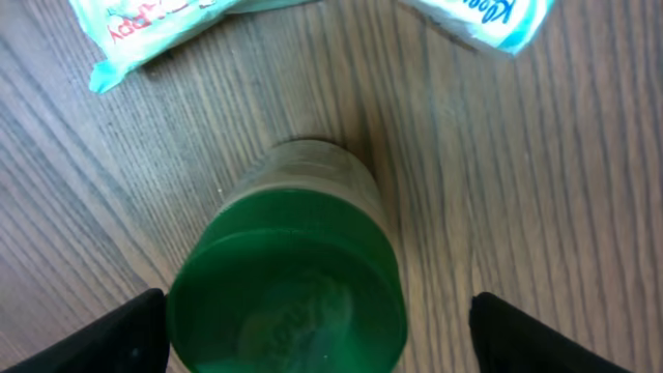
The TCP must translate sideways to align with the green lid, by 10mm left.
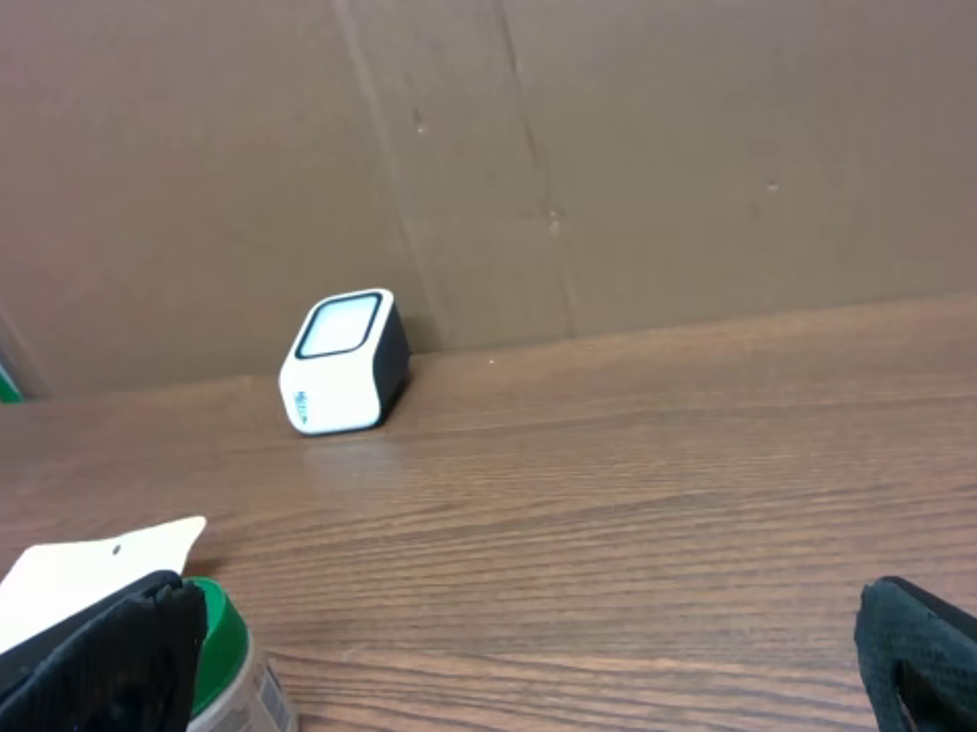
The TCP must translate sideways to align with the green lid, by 128mm left.
